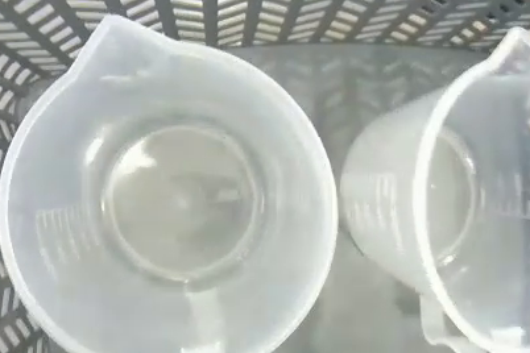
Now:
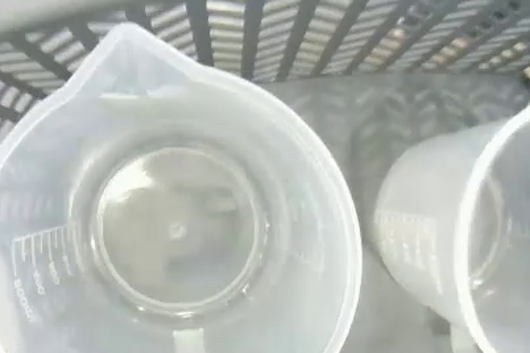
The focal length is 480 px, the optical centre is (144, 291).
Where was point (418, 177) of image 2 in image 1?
[383, 139]
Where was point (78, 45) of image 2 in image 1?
out of view
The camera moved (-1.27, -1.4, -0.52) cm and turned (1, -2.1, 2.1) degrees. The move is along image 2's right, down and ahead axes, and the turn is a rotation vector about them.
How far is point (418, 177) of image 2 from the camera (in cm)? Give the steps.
Match in image 1: (383, 139)
Lens distortion: too large to triangulate
Depth by eye ≈ 16.4 cm
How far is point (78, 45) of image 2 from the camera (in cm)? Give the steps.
Match in image 1: out of view, so can't triangulate
Depth by eye ≈ 14.5 cm
